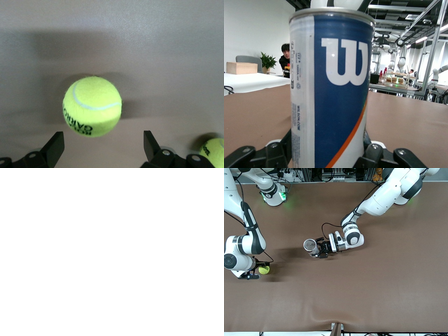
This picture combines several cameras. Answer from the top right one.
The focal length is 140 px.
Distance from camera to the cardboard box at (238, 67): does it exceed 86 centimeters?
yes
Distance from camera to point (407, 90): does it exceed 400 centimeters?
no
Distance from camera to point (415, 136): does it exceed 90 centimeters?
no
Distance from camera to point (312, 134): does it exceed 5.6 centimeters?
yes
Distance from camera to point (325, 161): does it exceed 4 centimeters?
yes
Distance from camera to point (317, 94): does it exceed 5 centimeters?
yes
